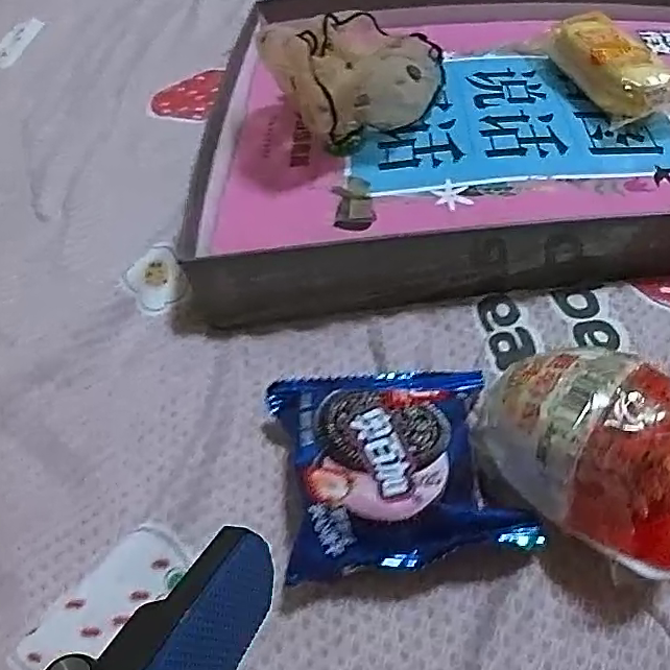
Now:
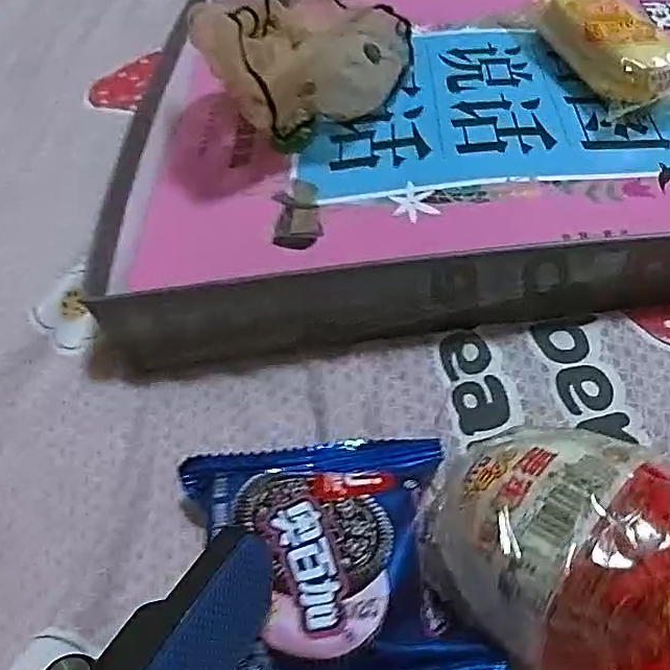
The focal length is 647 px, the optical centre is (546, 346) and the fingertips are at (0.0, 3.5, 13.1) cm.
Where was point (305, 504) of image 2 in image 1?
[377, 410]
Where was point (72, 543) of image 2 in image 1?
[160, 463]
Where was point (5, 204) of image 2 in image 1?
[78, 193]
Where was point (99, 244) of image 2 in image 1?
[188, 218]
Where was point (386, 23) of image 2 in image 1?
[421, 49]
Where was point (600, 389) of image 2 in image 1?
[609, 337]
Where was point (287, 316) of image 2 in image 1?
[351, 278]
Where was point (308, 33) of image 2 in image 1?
[357, 56]
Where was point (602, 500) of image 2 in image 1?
[614, 381]
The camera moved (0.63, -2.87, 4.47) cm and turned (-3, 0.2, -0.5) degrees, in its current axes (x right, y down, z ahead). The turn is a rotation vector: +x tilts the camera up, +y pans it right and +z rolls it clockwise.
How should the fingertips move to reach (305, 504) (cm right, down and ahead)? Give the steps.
Same point in image 1: (377, 410)
Lens distortion: large, but it has little effect on this depth
Corrected for the turn = (377, 410) rotated by (3, -0.2, 0.5) degrees = (375, 374)
Shift in y = 374 − 504 = -130 px
Pixels from centre = 374 − 346 = 28 px
Depth = (focal length × move down − pixels from centre × move ahead) ÷ shift = (647 × (-2.87) − 28 × 4.47) ÷ (-130) = (-1856.89 − 125.16) ÷ (-130) = -1982.05 ÷ (-130) = 15.2 cm
Right of the camera ≈ -6.1 cm
Down from the camera ≈ 4.0 cm
From the fingertips = (right, down, depth) − fingertips = (-6.1, 4.0, 15.2) − (0.0, 3.5, 13.1) = (-6.1, 0.5, 2.1) cm
Between the fingers? no
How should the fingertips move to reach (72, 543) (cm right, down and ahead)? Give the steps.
Same point in image 1: (160, 463)
Lens distortion: too large to triangulate
Depth ≈ 14.1 cm
Right of the camera ≈ -13.5 cm
Down from the camera ≈ 5.6 cm
From the fingertips = (right, down, depth) − fingertips = (-13.5, 5.6, 14.1) − (0.0, 3.5, 13.1) = (-13.5, 2.1, 1.0) cm
Between the fingers? no
